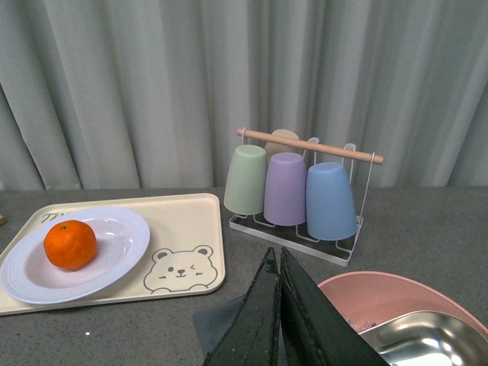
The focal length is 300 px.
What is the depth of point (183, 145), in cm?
66.7
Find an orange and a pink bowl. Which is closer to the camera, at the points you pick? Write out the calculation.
Orange: pixel (70, 242), depth ≈ 46.9 cm
Pink bowl: pixel (364, 296), depth ≈ 36.8 cm
Depths: 36.8 < 46.9
Answer: pink bowl
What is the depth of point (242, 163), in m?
0.505
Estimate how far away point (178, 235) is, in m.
0.573
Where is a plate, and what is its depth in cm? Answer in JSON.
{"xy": [31, 280], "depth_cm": 45.3}
